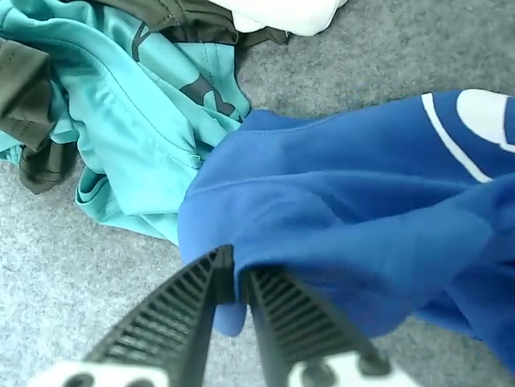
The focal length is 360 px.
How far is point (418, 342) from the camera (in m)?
0.220
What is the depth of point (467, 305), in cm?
17.9
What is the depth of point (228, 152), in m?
0.184
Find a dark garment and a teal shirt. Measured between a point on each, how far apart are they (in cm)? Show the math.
Dark garment: pixel (26, 96), depth ≈ 18.9 cm
Teal shirt: pixel (146, 102), depth ≈ 20.5 cm
Difference in the image plane ≈ 5.7 cm
Depth difference = 20.5 − 18.9 = 1.6 cm
Straight-line distance = √(difference in the image plane² + depth difference²) = √(5.7² + 1.6²) = 5.9 cm
